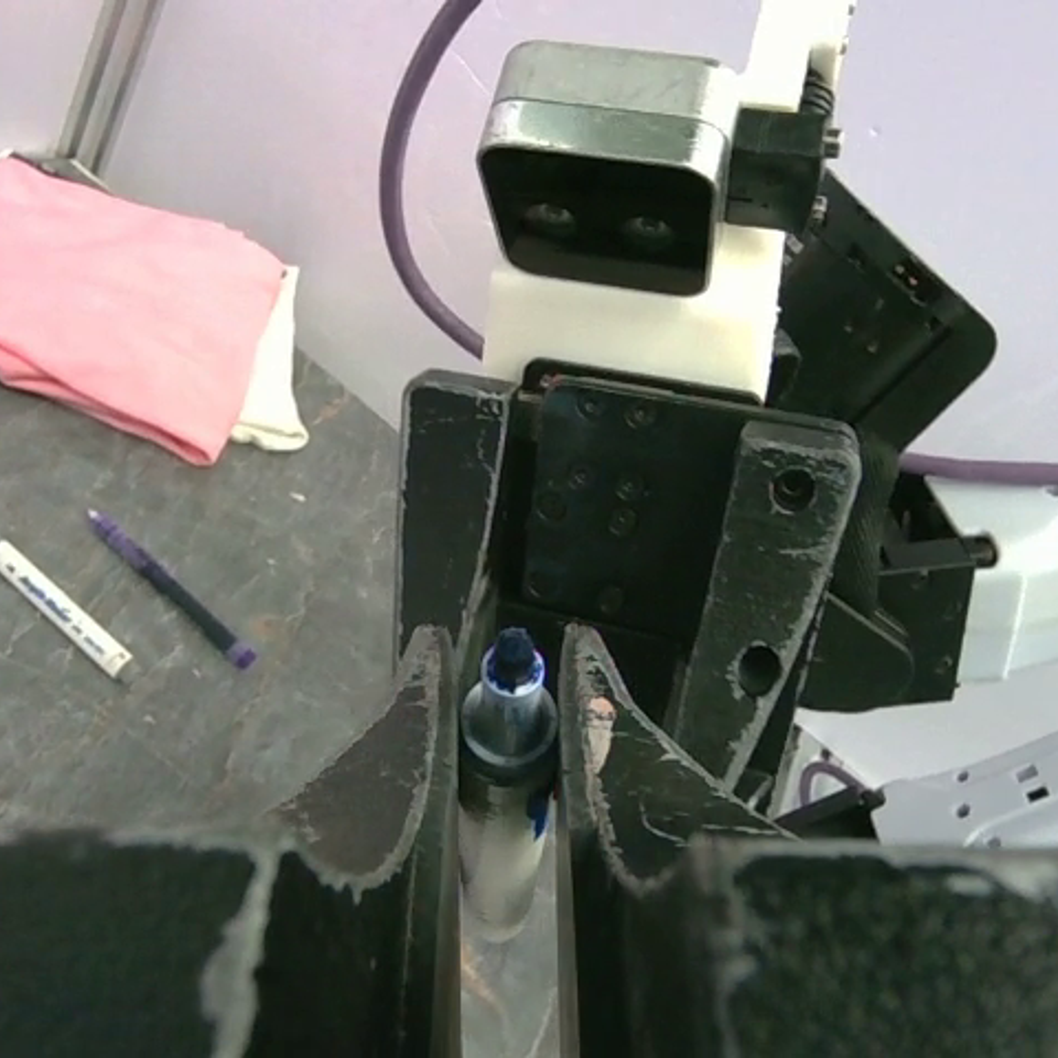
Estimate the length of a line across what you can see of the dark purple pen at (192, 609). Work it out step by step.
Physical size ≈ 11.9 cm
Opposite edges: (88, 513), (250, 663)
Apparent size = √((250 - 88)² + (663 - 513)²) = 221 px
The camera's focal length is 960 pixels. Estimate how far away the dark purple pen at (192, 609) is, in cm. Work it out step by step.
Depth = focal length · physical size / apparent size = 960 · 11.9 / 221 = 51.7 cm
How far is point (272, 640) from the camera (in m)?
0.52
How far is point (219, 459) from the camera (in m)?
0.60
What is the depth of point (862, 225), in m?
0.23
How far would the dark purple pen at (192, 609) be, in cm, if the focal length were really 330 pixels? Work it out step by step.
Depth = focal length · physical size / apparent size = 330 · 11.9 / 221 = 17.8 cm
